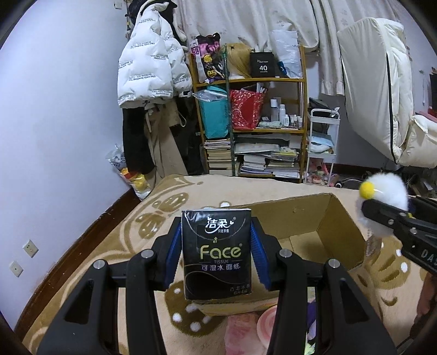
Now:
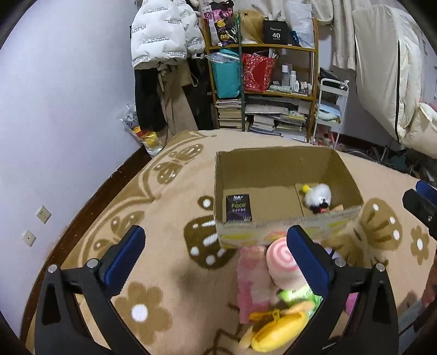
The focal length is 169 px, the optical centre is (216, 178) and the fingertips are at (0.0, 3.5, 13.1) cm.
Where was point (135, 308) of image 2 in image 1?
out of view
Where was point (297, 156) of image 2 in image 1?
[290, 207]
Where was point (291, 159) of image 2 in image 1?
[284, 211]
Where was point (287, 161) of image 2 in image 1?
[280, 213]
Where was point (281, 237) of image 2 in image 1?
[275, 305]
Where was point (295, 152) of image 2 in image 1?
[288, 203]
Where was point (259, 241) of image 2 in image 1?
[248, 310]
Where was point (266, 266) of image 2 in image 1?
[257, 336]
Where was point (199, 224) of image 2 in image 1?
[181, 289]
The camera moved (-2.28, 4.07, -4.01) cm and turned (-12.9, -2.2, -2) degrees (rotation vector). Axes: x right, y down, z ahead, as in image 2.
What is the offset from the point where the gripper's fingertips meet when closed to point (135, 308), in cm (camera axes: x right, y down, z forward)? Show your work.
Same point in image 1: out of view, so can't triangulate
Depth by eye ≈ 20.8 cm
Right of the camera ≈ -14.4 cm
Down from the camera ≈ 23.4 cm
From the fingertips = (right, down, depth) − fingertips = (-14.4, 23.4, 20.8) − (0.0, 3.5, 13.1) = (-14.4, 19.9, 7.7) cm
Between the fingers? no
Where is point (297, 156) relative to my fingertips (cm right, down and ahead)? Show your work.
Same point in image 1: (290, 207)
Lens distortion: too large to triangulate
Depth by eye ≈ 30.4 cm
Right of the camera ≈ 16.0 cm
Down from the camera ≈ -4.4 cm
From the fingertips = (right, down, depth) − fingertips = (16.0, -4.4, 30.4) − (0.0, 3.5, 13.1) = (16.0, -7.9, 17.3) cm
Between the fingers? no
